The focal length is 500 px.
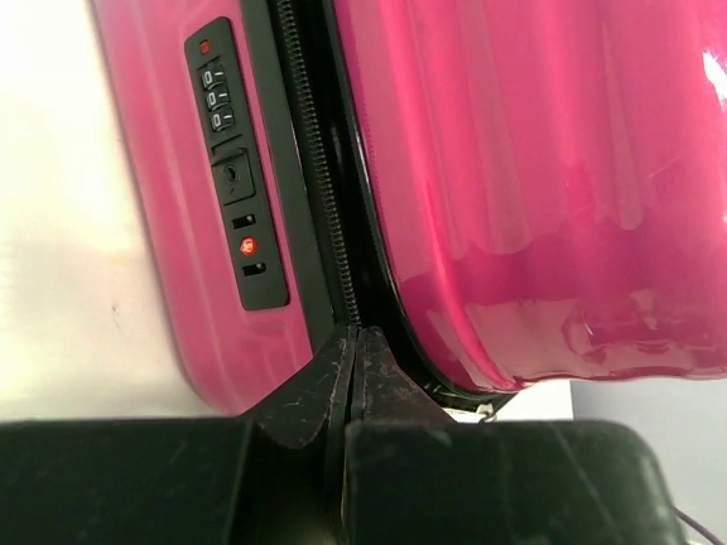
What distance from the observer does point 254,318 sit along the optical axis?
18.4cm

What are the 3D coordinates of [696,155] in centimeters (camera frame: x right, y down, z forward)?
(7.7, -2.7, 11.1)

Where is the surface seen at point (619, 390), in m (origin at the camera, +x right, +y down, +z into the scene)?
(0.390, 0.180, 0.733)

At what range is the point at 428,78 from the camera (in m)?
0.142

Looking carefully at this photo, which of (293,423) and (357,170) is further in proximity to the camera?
(357,170)

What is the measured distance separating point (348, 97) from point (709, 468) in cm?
77.8

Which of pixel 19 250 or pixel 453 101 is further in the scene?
pixel 19 250

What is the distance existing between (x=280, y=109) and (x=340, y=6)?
3.5 centimetres

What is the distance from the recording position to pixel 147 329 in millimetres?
218

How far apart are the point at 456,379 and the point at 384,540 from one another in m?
0.139

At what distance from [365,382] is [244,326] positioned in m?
0.101

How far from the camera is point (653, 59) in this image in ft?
0.368

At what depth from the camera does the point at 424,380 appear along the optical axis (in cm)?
16.4

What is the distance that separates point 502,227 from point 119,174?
6.62 inches

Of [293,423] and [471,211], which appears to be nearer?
[293,423]

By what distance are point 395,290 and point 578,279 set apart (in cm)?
5.5

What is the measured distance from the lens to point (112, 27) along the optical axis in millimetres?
207

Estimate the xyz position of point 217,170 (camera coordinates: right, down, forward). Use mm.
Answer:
(-52, -36, 179)

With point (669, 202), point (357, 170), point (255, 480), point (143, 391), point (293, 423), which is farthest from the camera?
point (143, 391)

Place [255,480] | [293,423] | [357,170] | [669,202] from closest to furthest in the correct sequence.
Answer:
[255,480] < [293,423] < [669,202] < [357,170]

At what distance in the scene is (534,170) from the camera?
13.1 centimetres

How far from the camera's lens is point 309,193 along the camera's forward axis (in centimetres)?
15.3

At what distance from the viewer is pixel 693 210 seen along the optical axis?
0.113 meters
